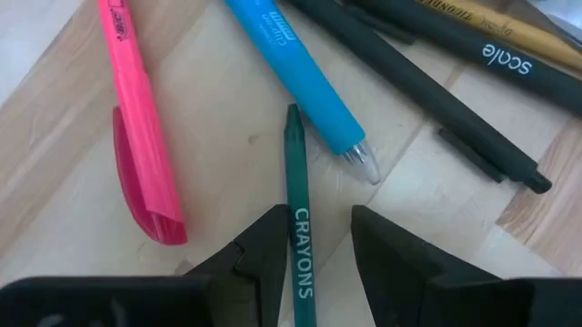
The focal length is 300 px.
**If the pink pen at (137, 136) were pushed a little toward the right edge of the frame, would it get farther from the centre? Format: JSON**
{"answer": "no"}

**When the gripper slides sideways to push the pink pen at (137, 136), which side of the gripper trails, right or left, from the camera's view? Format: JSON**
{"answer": "right"}

